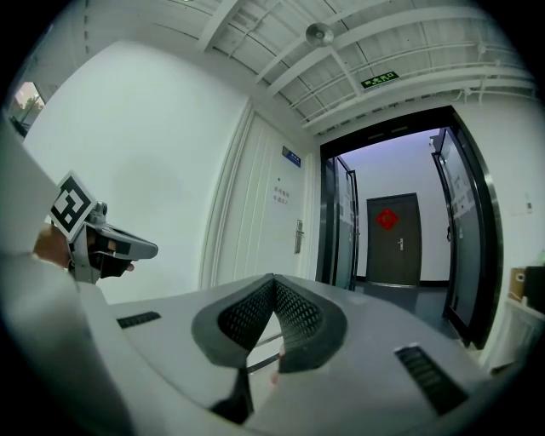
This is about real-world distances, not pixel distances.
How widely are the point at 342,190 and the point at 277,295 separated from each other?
1.856 metres

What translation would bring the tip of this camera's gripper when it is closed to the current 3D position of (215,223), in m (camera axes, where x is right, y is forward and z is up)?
(-0.321, 0.584, 0.005)

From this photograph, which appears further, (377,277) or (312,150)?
(377,277)

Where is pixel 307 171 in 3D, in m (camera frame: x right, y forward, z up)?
(0.396, 1.425, 0.505)

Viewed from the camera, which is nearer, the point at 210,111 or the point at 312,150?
the point at 210,111

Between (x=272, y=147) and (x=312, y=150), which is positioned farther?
(x=312, y=150)

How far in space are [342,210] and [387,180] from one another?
2655 millimetres

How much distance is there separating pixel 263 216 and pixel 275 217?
122mm

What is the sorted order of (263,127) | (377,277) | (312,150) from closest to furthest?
(263,127) → (312,150) → (377,277)

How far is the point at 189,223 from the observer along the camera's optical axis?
60.2 cm

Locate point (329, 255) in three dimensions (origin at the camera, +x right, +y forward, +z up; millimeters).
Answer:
(629, 1360, -465)

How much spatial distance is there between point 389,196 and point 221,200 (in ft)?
12.769

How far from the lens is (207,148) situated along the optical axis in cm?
68.8

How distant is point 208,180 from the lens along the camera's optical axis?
2.248 feet

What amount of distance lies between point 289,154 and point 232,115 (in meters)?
0.653

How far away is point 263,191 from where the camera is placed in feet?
3.232

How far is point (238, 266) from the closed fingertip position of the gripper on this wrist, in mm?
767

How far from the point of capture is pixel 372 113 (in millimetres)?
1137

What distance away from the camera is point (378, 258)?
8.480 ft

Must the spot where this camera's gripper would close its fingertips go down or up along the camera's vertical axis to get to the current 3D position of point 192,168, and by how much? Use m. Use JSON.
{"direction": "up", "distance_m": 0.315}

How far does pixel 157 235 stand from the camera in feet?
1.608

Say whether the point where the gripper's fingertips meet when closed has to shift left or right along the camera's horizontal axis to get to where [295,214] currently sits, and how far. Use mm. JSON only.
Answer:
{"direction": "right", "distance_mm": 211}

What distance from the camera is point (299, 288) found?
83 mm

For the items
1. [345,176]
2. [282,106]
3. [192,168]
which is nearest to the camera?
[192,168]

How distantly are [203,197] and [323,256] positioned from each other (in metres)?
1.271

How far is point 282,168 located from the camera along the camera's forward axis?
3.781ft

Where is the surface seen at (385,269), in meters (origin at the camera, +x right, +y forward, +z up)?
(2.698, 2.396, -1.320)
